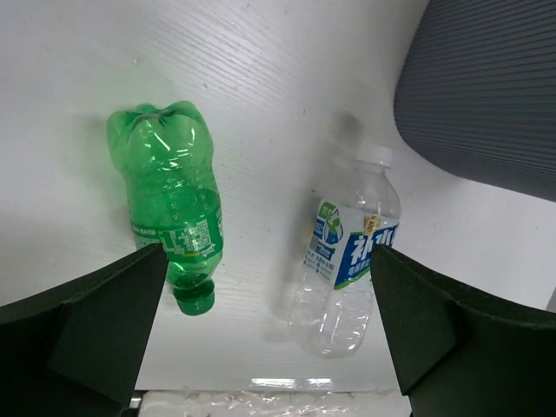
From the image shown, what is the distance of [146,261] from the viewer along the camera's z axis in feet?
0.422

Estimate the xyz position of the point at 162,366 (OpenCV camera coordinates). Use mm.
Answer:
(-103, 132, 292)

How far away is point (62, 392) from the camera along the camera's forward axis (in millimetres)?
81

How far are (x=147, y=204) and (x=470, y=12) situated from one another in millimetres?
302

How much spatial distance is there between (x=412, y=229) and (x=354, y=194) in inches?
6.07

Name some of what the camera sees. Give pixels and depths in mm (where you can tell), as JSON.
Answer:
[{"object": "clear bottle", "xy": [347, 261]}, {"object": "tabletop", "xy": [261, 78], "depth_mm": 271}, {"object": "green bottle", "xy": [169, 204], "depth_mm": 208}]

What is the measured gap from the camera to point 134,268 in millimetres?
119

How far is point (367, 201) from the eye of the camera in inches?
11.24

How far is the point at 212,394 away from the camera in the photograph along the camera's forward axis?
326mm

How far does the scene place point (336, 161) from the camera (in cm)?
32.7

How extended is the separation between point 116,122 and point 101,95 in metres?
0.046

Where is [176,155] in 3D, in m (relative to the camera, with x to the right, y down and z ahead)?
(-0.062, -0.035, 0.204)

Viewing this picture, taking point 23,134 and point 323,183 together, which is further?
point 323,183

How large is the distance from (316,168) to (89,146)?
18.7 cm

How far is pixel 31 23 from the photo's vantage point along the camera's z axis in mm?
197

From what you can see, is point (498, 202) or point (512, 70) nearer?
point (512, 70)

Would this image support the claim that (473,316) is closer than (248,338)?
Yes

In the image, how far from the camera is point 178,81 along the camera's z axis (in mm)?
242
